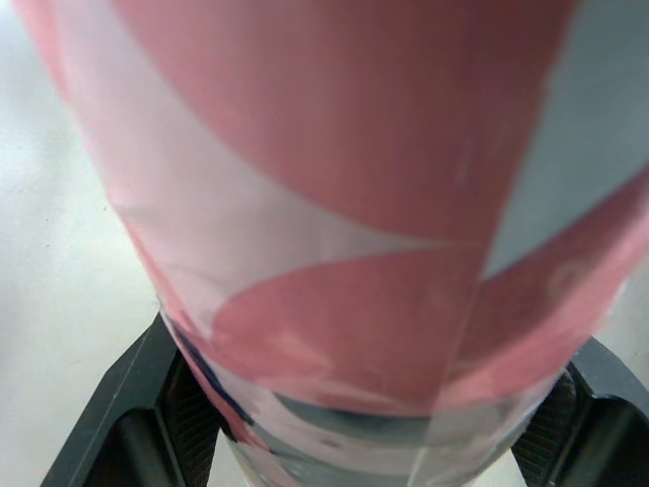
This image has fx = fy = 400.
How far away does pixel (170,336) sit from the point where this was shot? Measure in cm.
The depth is 7.1 cm.
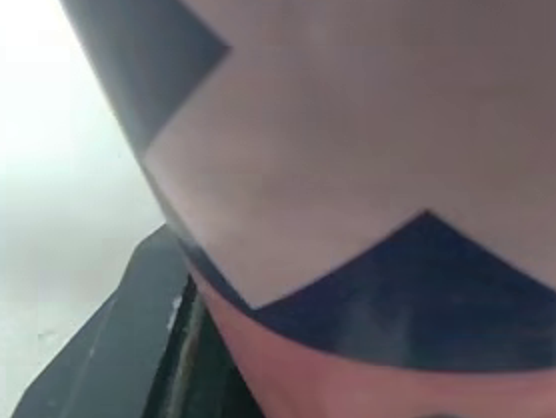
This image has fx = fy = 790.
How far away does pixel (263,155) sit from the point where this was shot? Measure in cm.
The depth is 5.4 cm.
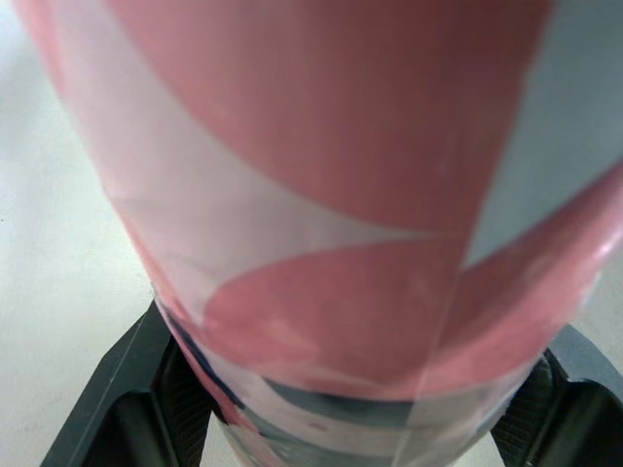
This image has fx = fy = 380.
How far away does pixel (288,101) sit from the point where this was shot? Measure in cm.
The depth is 4.6 cm.
